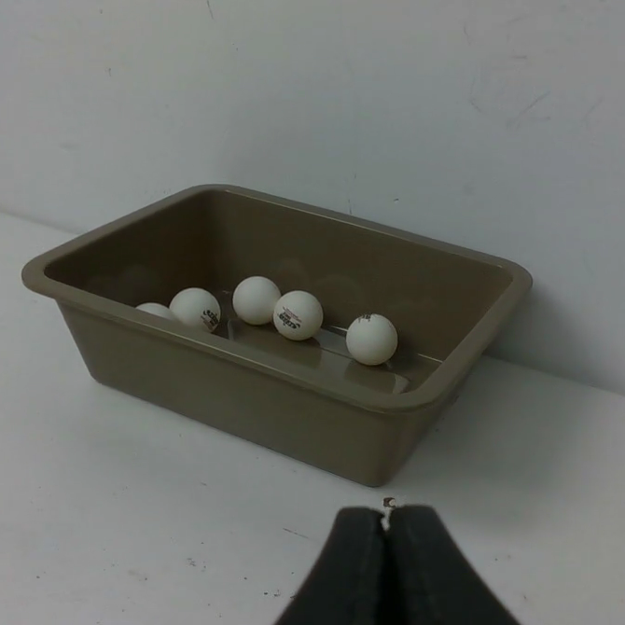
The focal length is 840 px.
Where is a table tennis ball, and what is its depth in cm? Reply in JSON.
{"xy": [298, 309], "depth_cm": 67.2}
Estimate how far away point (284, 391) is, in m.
0.510
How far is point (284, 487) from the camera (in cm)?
53.8
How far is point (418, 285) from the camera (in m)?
0.666
